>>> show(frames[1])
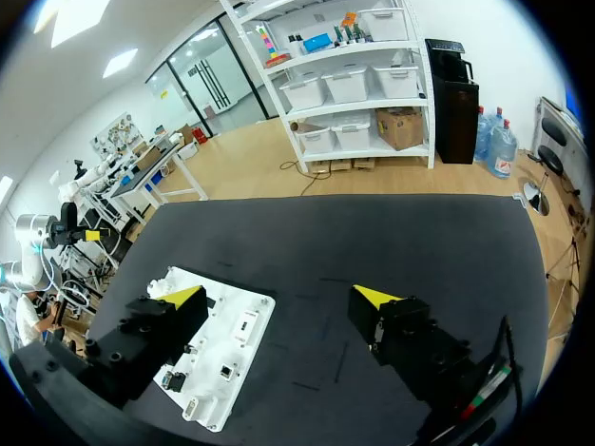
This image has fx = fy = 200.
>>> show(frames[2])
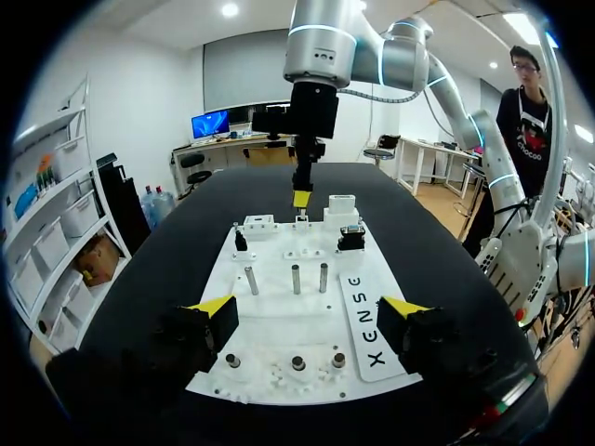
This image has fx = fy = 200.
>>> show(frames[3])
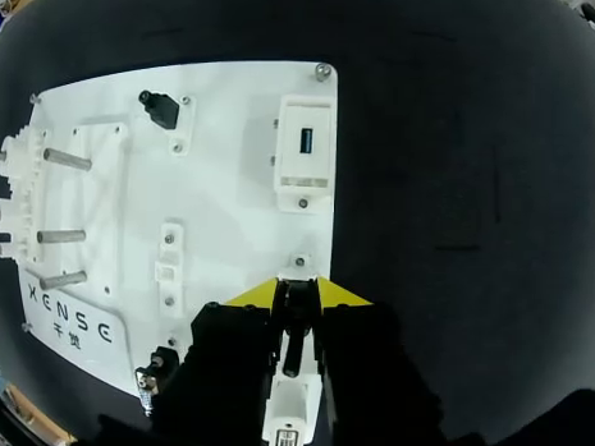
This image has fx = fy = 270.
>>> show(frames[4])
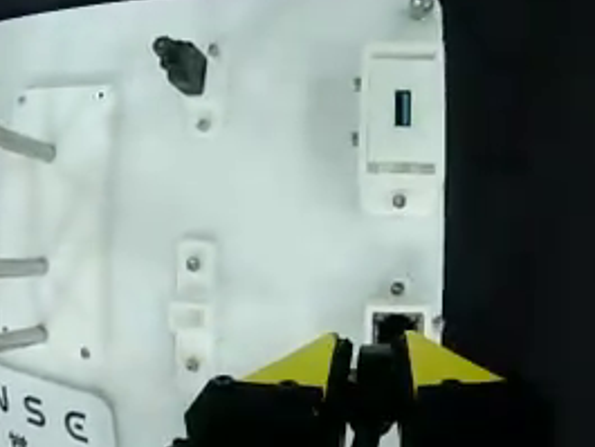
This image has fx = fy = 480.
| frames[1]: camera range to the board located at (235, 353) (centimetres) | 24.0 |
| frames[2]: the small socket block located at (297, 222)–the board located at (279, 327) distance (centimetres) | 19.1 |
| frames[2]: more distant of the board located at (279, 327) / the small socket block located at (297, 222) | small socket block |
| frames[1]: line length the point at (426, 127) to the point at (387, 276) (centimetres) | 142.5 |
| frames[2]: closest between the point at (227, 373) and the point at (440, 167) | point at (227, 373) |
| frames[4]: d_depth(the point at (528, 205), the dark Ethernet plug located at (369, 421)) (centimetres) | 7.9 |
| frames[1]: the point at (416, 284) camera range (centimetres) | 22.9 |
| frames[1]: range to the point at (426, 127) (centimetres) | 112.6 |
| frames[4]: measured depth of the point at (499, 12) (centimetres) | 17.5 |
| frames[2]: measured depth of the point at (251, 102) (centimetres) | 261.5 |
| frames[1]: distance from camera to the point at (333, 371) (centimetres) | 19.7 |
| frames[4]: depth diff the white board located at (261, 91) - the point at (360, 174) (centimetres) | 2.7 |
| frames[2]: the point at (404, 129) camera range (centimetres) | 219.0 |
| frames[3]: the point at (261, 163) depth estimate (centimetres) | 14.6 |
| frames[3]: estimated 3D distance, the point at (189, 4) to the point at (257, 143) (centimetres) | 14.6 |
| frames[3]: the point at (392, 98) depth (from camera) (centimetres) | 15.1 |
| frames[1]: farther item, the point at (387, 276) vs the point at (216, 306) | point at (216, 306) |
